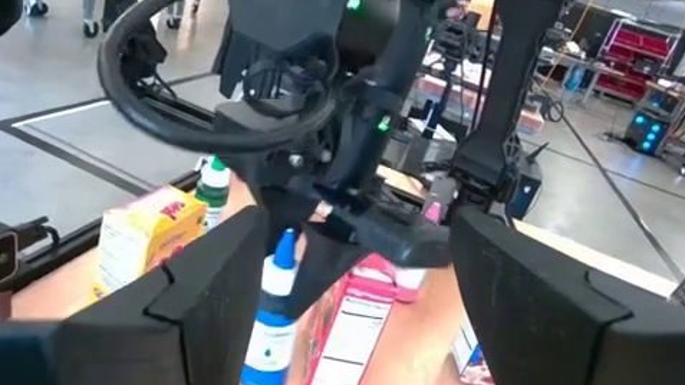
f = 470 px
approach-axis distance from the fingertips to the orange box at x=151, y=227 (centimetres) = 18
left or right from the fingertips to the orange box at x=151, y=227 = left
